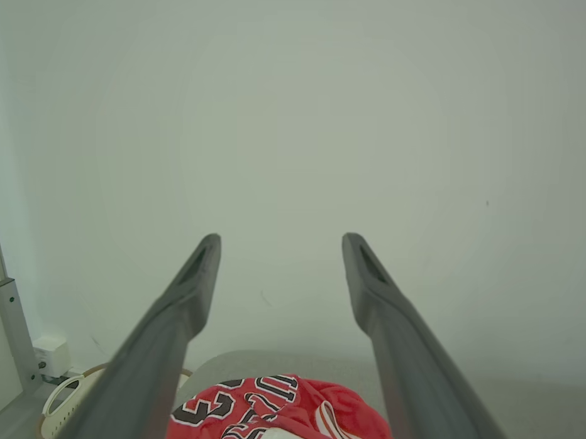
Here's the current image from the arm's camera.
Query: Which is the more faraway one, pixel [304, 385] or pixel [107, 23]?
Result: pixel [107, 23]
Query: Would you say pixel [567, 193] lies more than 20 centimetres from where the camera is? True or false?
Result: true
Query: Compute the depth of pixel [110, 130] in camera coordinates. Give it in centimeters. Round it. Don't use digits.
Result: fifty-nine centimetres
Query: Let me know the depth of pixel [538, 66]. Give it in centimeters. Round it. Don't use digits.
Result: forty-seven centimetres
Query: Roughly how far is pixel [567, 193] from pixel [304, 385] in the actual scene in centimeters? Round it. Don't use digits.
Result: fifty-one centimetres
Query: Tell me which of pixel [254, 43] and pixel [43, 213] sits nearer to the lens.
Result: pixel [254, 43]
Query: distance pixel [254, 43] and pixel [107, 23]
Give it in centimeters. Round it. Don't use digits.
Result: twenty-nine centimetres
